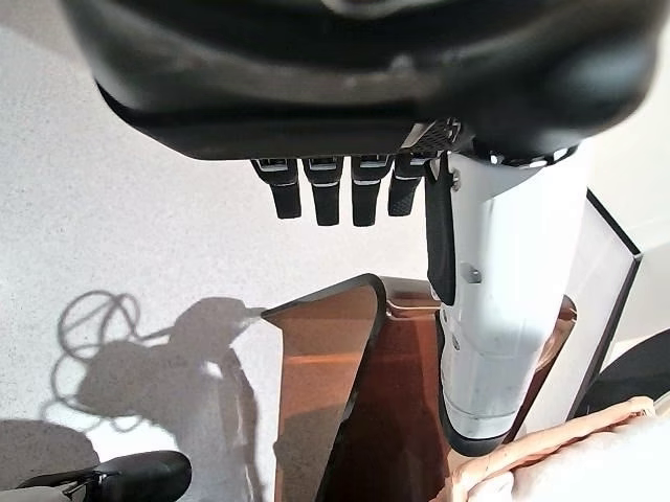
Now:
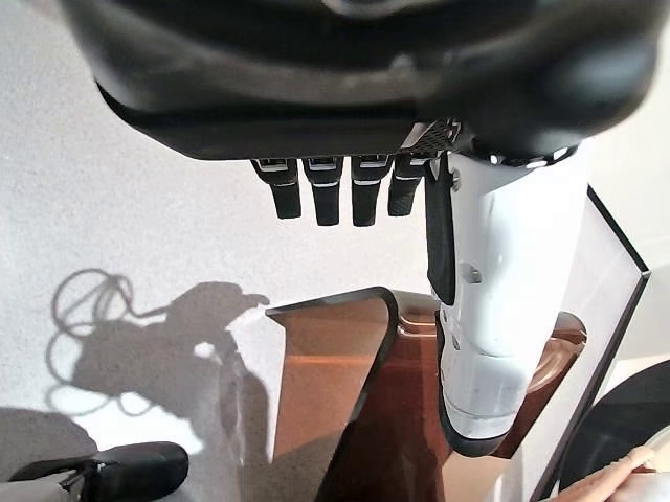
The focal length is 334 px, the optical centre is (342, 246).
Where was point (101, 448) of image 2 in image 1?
[102, 459]
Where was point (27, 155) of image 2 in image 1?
[14, 174]
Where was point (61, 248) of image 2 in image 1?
[52, 263]
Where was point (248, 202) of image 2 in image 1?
[238, 208]
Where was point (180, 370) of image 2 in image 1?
[178, 377]
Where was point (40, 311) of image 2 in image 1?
[34, 326]
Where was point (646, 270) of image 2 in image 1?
[638, 253]
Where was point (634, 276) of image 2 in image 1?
[627, 260]
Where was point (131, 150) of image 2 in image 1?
[118, 163]
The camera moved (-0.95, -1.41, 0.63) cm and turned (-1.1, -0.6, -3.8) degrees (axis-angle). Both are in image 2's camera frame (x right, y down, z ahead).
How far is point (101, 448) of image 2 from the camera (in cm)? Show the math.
Match in image 1: (102, 459)
Lens distortion: small
Corrected for the turn = (102, 459) rotated by (1.1, 0.6, 3.8) degrees = (97, 433)
Disparity in y = 433 - 448 = -15 px
Pixels from centre = 433 - 246 = 187 px
Depth = (focal length * move down - pixels from centre * move ahead) / disparity = (334 * (-1.41) - 187 * 0.63) / (-15) = (-470.94 - 117.81) / (-15) = -588.75 / (-15) = 39.2 cm
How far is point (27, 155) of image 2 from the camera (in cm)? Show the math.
Match in image 1: (14, 174)
Lens distortion: small
Corrected for the turn = (14, 174) rotated by (1.1, 0.6, 3.8) degrees = (25, 147)
Disparity in y = 147 - 155 = -8 px, too small to triangulate
Depth by eye: about 47.3 cm
